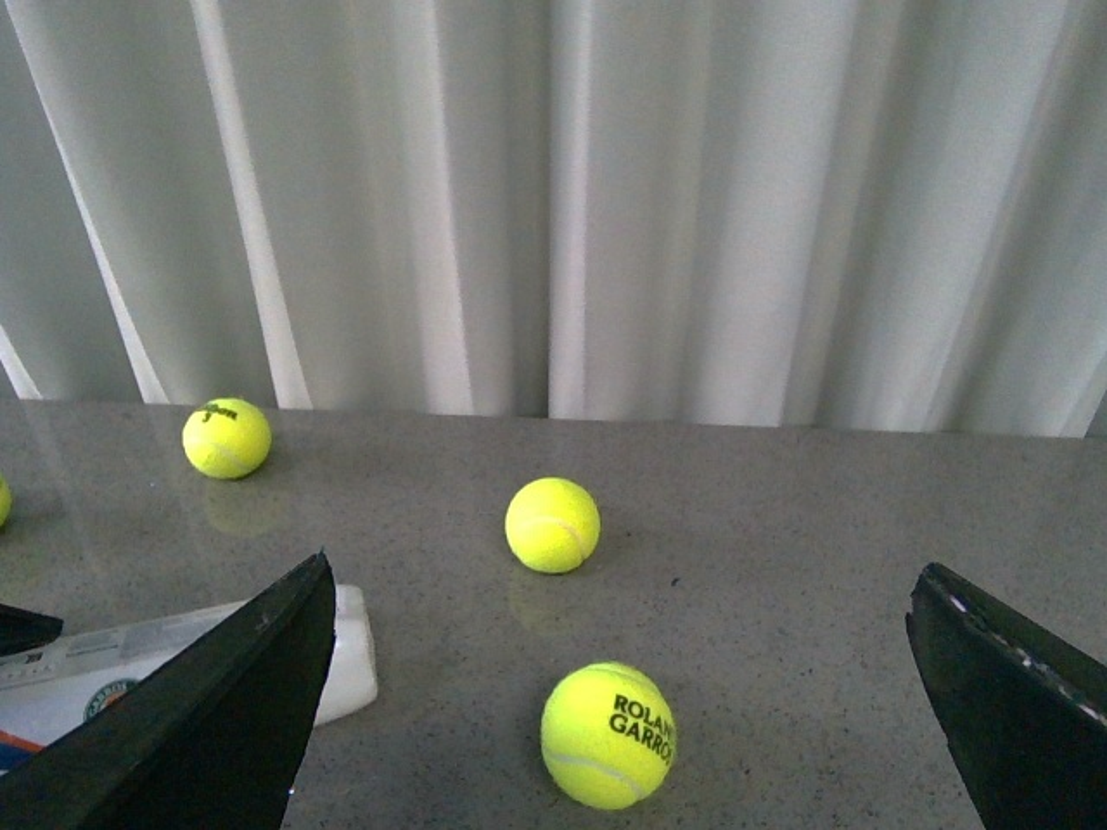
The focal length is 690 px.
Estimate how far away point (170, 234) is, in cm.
64.8
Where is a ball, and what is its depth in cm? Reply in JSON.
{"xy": [609, 730], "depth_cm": 32.1}
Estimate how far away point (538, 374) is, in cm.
71.2
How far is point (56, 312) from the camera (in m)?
0.695
